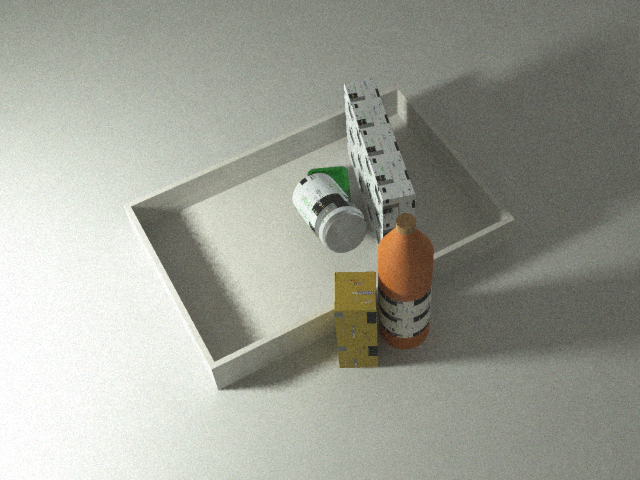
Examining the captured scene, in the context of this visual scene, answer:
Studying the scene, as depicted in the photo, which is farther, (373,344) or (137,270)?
(137,270)

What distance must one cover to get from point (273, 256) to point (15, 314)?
484 millimetres

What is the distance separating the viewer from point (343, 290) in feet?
4.874

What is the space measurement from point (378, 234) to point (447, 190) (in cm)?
20.2

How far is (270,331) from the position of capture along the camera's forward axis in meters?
1.665

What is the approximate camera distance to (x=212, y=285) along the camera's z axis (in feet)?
5.678

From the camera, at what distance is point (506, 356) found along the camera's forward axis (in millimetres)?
1610

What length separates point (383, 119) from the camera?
168.2 cm

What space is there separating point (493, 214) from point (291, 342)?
44.8cm

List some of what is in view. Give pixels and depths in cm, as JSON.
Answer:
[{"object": "box", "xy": [356, 319], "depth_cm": 148.5}]

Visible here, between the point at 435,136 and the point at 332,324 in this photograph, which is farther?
the point at 435,136

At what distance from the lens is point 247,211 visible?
1.827m

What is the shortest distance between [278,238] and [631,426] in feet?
2.319

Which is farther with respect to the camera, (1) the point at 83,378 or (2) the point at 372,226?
(2) the point at 372,226

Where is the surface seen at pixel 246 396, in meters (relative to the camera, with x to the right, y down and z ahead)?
(-0.125, 0.265, 1.597)

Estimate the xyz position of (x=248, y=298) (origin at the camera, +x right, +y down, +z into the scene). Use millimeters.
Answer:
(-130, 106, 1709)

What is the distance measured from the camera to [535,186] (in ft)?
5.976

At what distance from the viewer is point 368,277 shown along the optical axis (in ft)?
4.911
